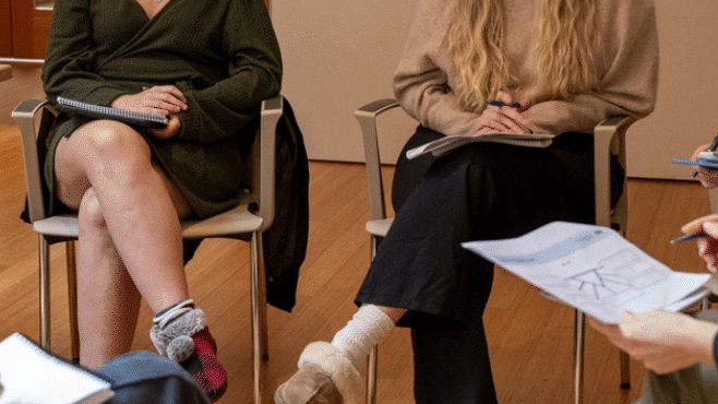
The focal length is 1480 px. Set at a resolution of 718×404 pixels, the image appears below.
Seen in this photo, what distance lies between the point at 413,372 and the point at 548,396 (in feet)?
1.01

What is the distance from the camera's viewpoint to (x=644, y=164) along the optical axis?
5.38 m

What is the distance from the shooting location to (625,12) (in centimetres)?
314

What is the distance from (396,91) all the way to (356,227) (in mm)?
1466

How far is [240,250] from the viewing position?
4.50 meters

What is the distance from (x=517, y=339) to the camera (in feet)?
12.2

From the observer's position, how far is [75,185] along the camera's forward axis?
314cm

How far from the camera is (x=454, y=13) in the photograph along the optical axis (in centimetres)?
319

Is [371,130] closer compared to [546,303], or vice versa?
[371,130]

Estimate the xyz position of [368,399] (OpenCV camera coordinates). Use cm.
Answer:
(2, 40, 306)

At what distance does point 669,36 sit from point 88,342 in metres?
2.81

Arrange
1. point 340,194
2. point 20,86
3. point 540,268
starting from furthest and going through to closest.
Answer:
point 20,86
point 340,194
point 540,268

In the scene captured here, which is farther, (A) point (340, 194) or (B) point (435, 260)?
(A) point (340, 194)

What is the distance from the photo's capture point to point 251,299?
3235mm

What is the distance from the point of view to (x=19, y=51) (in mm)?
7800

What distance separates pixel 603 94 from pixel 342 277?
1.25 metres

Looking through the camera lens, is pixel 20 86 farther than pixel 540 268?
Yes

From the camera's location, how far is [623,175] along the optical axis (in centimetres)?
321

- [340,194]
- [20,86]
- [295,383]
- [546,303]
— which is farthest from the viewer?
[20,86]

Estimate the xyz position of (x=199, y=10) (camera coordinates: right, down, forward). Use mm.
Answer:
(-361, -432, 3306)

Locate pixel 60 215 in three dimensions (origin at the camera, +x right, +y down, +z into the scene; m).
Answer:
(-0.65, 0.03, 3.18)

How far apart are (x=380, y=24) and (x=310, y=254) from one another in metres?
1.30

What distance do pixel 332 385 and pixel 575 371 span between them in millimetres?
521
